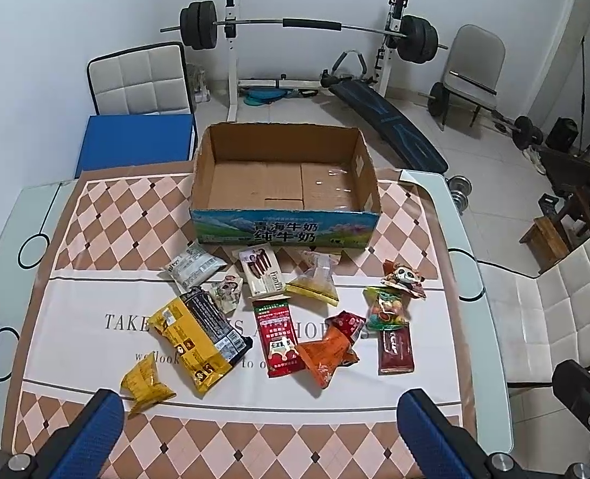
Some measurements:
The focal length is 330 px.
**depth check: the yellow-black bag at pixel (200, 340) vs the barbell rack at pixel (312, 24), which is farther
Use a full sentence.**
Of the two, the yellow-black bag at pixel (200, 340) and the barbell rack at pixel (312, 24), the farther is the barbell rack.

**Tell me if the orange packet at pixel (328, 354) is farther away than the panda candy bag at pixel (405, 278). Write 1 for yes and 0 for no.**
0

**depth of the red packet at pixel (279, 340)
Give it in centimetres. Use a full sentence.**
Measured from the camera, the red packet at pixel (279, 340) is 51 centimetres away.

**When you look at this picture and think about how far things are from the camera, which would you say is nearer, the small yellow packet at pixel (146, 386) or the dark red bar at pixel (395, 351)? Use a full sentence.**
Between the small yellow packet at pixel (146, 386) and the dark red bar at pixel (395, 351), the one that comes first in depth is the small yellow packet.

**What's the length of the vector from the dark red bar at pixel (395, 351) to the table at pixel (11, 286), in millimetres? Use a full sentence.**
The 3D distance between the dark red bar at pixel (395, 351) and the table at pixel (11, 286) comes to 777 millimetres.

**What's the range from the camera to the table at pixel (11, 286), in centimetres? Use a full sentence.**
The distance from the camera to the table at pixel (11, 286) is 52 centimetres.

